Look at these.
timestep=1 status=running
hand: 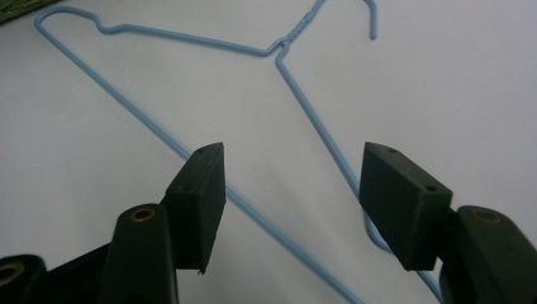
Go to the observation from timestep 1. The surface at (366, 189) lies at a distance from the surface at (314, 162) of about 8.4 cm.
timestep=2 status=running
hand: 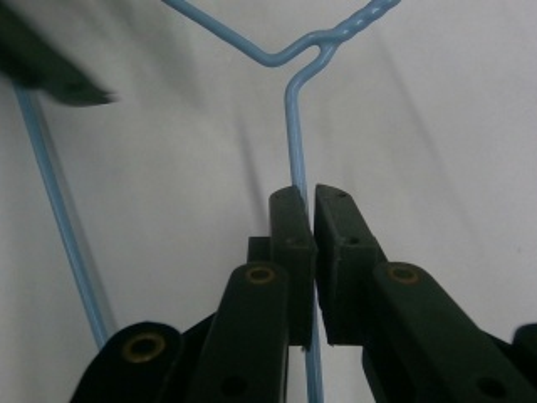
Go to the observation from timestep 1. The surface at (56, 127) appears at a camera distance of 20.6 cm.
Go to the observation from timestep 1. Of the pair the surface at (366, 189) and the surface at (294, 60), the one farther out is the surface at (294, 60).
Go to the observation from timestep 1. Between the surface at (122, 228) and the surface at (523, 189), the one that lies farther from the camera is the surface at (523, 189).
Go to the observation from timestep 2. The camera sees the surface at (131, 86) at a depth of 16.4 cm.
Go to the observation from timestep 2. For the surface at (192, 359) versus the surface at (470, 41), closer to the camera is the surface at (192, 359).
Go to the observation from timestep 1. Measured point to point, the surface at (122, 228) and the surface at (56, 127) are 19.3 cm apart.
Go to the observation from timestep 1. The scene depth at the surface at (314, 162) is 18.3 cm.
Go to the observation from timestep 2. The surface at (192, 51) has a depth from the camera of 17.2 cm.
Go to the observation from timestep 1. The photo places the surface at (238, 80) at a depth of 20.9 cm.
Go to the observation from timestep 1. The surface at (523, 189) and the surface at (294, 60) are 17.1 cm apart.
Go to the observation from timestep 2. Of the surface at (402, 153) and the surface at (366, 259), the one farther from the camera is the surface at (402, 153).
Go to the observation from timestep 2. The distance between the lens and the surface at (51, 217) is 14.3 cm.
